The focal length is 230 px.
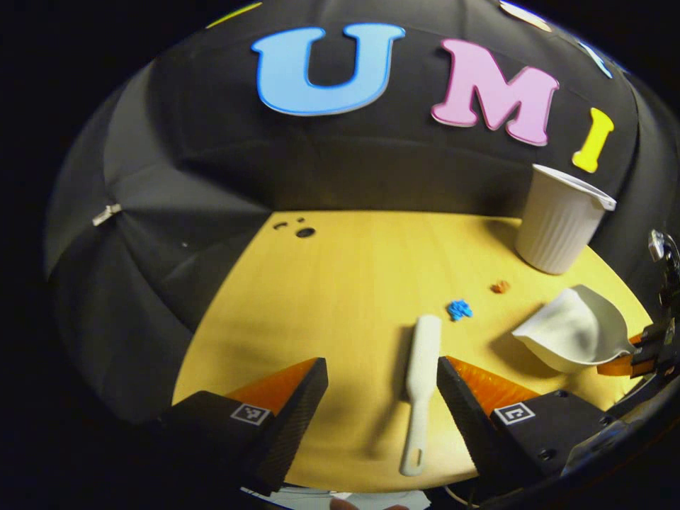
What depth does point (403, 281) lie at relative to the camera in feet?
1.35

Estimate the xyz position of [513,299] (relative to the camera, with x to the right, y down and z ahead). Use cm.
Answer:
(31.8, 9.6, 32.3)

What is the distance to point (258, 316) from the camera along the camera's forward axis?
364mm

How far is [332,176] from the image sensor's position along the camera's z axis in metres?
0.54

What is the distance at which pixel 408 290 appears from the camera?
390 millimetres

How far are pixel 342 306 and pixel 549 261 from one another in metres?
0.46

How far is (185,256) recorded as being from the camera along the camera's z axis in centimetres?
65.2

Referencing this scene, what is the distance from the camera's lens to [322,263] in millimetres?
477

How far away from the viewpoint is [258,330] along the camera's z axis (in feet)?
1.12

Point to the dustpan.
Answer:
(571,329)

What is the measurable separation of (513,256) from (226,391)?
0.65 meters

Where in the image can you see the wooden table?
(349, 283)

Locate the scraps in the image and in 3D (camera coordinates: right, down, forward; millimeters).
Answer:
(459,309), at (191, 101, 321)

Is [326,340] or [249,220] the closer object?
[326,340]

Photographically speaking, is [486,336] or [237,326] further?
[237,326]

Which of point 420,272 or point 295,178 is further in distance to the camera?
point 295,178

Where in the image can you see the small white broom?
[419,382]

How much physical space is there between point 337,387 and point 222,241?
632mm

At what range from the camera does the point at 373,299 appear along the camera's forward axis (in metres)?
0.39

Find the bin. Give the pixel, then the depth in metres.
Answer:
(559, 219), 0.280 metres

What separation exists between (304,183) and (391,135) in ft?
0.84

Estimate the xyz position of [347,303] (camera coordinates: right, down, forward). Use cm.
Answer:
(1.1, 9.5, 38.4)
